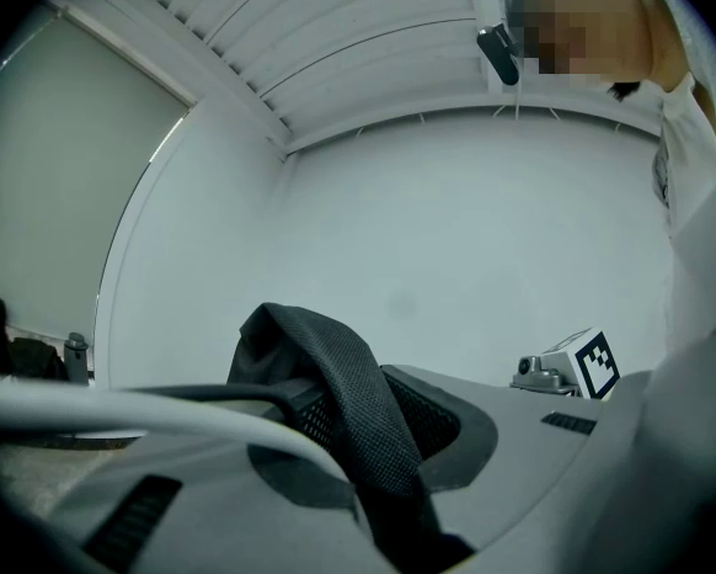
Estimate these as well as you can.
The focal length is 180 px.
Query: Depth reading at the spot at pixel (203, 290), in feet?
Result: About 3.6 ft
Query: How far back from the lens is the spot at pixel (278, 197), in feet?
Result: About 5.1 ft
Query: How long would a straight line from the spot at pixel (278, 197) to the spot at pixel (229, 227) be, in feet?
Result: About 1.8 ft
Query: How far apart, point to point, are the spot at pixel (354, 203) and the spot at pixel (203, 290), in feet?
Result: About 4.1 ft
